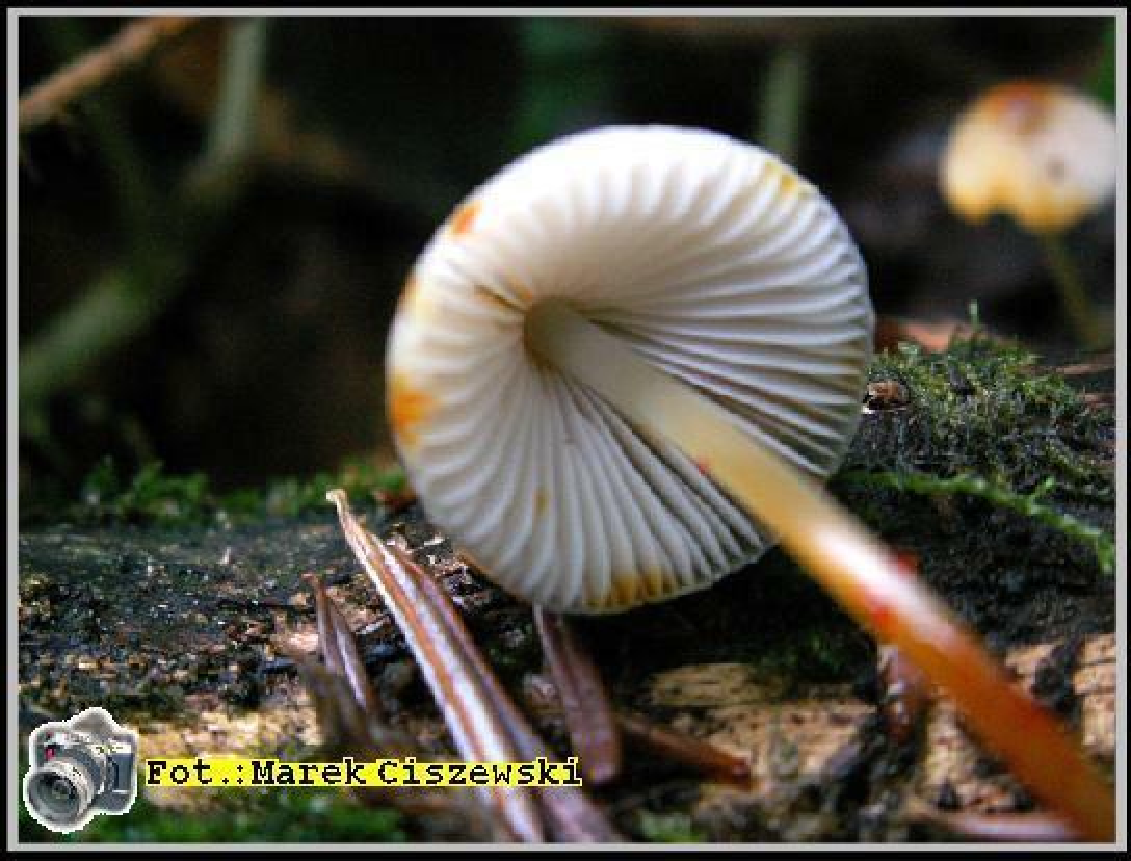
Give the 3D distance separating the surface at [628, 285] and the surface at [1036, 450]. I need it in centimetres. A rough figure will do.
2 centimetres.
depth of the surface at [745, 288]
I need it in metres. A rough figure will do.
0.06 metres.
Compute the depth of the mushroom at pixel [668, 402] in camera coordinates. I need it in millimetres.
65 millimetres.
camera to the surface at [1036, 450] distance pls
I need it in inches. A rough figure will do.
3 inches.
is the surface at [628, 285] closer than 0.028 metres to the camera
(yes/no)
No.
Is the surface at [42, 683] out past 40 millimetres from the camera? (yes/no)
Yes.
